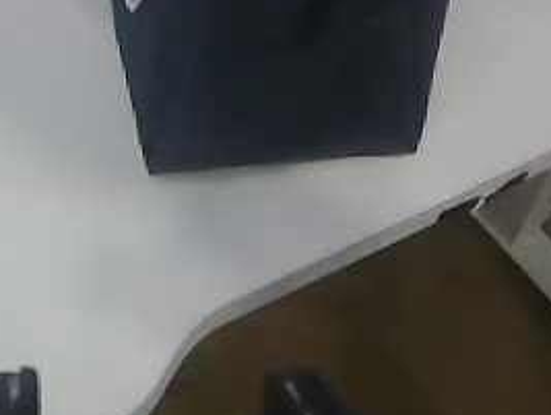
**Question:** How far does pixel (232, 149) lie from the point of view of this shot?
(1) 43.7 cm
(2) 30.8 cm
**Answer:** 1

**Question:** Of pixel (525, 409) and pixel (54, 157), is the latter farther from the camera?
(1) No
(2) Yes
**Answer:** 1

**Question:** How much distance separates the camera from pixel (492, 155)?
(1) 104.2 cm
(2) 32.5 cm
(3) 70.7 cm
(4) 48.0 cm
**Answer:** 4

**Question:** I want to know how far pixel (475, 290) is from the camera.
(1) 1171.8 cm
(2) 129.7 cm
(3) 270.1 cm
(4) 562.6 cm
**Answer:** 2

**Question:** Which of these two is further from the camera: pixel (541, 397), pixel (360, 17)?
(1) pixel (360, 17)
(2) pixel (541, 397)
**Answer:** 2

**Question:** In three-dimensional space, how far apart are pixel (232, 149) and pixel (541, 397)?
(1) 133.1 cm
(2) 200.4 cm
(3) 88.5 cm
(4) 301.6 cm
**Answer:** 3

